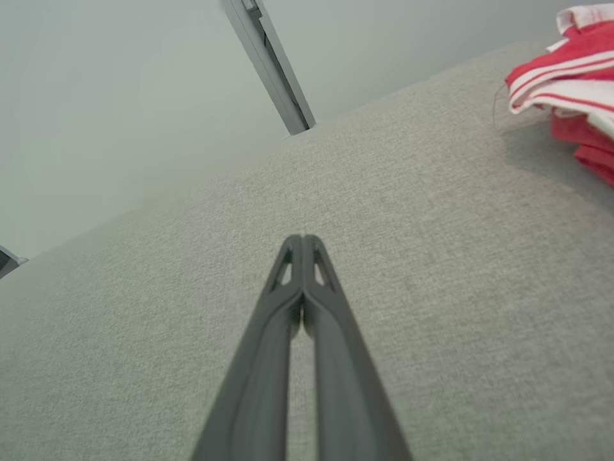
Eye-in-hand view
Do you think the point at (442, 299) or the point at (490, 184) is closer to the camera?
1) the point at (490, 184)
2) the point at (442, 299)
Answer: 2
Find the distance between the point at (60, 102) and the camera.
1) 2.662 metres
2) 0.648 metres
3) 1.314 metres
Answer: 2
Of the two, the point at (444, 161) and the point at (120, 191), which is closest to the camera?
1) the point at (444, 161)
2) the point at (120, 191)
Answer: 1
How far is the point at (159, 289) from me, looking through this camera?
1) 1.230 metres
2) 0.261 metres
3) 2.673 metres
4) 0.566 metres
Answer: 2
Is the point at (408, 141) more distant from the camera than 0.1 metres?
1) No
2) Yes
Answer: 2
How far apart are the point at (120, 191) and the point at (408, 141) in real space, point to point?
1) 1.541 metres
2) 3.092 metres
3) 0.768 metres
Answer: 3
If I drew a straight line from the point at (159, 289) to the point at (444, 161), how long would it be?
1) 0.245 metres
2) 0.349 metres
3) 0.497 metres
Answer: 1
